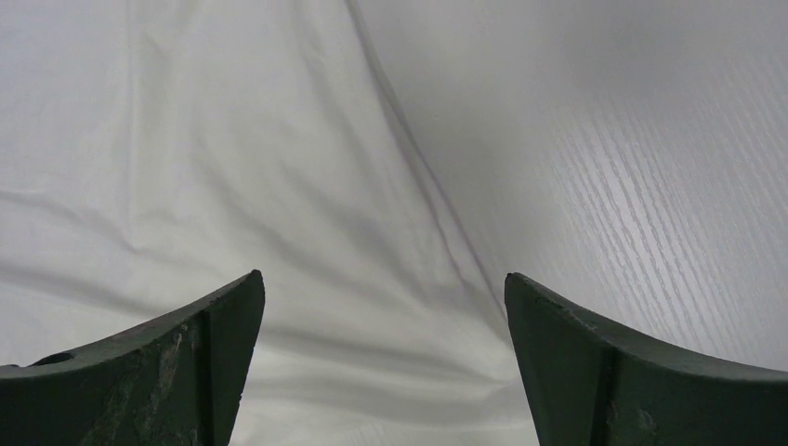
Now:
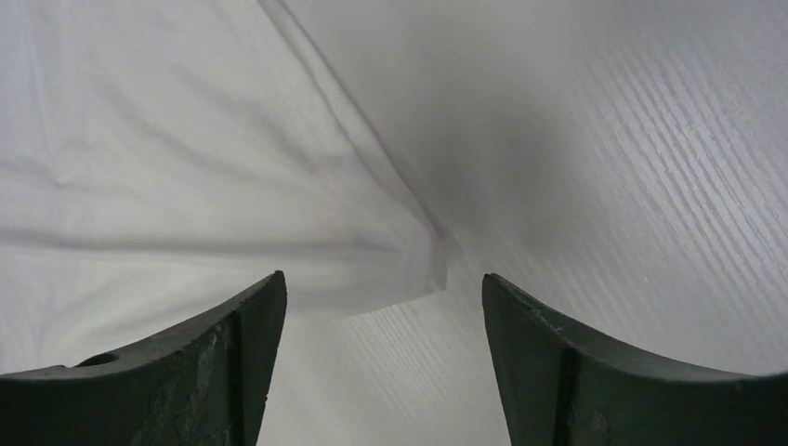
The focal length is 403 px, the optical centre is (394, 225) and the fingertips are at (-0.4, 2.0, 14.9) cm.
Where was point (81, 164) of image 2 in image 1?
[162, 234]
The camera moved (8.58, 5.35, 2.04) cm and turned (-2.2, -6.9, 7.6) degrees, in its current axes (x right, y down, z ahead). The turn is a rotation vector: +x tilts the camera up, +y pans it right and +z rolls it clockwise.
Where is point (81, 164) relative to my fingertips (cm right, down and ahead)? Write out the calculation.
Same point in image 1: (162, 234)
Lens distortion: small
Without the rotation = (162, 234) rotated by (2.2, 6.9, -7.6) degrees = (225, 244)
Shift in x = 225 − 81 = 144 px
Pixels from centre = 225 − 394 = -169 px
Depth = (focal length × move right − pixels from centre × move ahead) ÷ shift = (403 × 8.58 − (-169) × 2.04) ÷ 144 = (3457.74 − (-344.76)) ÷ 144 = 3802.5 ÷ 144 = 26.4 cm
Right of the camera ≈ -20.8 cm
Down from the camera ≈ -4.0 cm
From the fingertips = (right, down, depth) − fingertips = (-20.8, -4.0, 26.4) − (-0.4, 2.0, 14.9) = (-20.4, -6.0, 11.5) cm
Between the fingers? no
